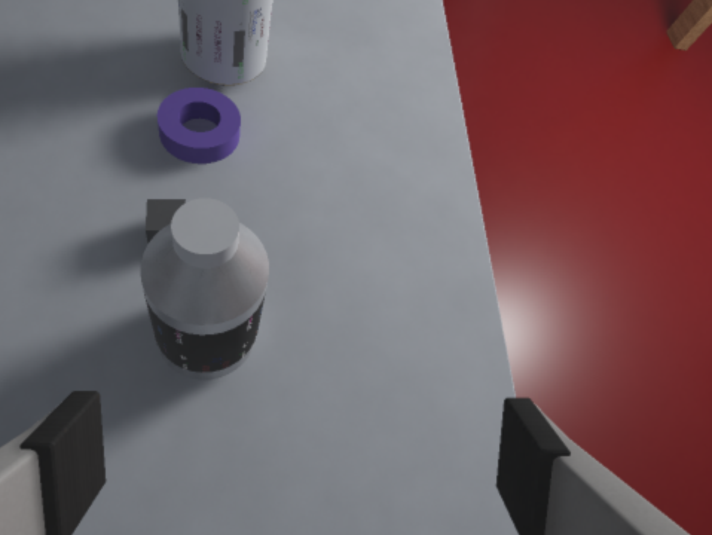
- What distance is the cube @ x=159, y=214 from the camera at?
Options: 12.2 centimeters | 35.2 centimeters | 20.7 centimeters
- 35.2 centimeters
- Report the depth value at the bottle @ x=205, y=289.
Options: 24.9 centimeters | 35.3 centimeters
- 24.9 centimeters
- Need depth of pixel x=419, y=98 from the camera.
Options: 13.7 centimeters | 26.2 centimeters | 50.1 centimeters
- 50.1 centimeters
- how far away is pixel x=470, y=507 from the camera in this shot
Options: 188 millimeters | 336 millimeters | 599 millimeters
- 336 millimeters
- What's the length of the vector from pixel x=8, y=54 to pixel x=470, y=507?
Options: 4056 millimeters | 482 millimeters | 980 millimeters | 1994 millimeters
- 482 millimeters
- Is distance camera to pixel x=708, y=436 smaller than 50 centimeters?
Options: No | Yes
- No
